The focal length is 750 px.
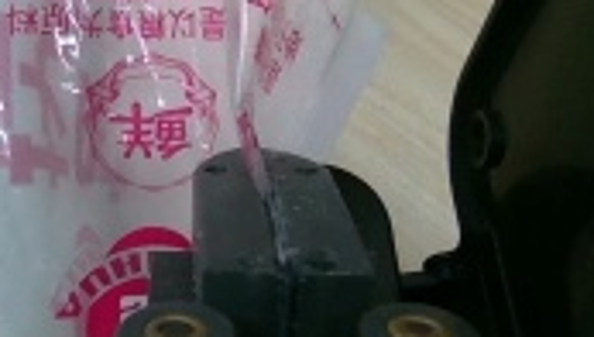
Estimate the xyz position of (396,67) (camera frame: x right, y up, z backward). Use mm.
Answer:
(34, 36, -274)

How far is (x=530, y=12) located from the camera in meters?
0.11

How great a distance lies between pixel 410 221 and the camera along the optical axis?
24.2 centimetres

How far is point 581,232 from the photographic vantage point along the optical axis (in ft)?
0.35

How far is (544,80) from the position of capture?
0.369 feet

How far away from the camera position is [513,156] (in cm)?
12.4

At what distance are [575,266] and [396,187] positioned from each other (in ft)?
0.46

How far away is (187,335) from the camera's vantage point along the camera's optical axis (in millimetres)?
74

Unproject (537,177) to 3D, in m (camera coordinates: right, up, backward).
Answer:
(0.035, -0.001, -0.117)

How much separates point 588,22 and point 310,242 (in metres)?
0.04

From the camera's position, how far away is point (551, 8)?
0.357 feet

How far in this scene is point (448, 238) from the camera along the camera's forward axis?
23.8cm

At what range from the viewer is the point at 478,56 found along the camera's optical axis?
0.418 ft

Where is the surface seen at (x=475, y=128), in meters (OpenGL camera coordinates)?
(0.030, 0.007, -0.133)
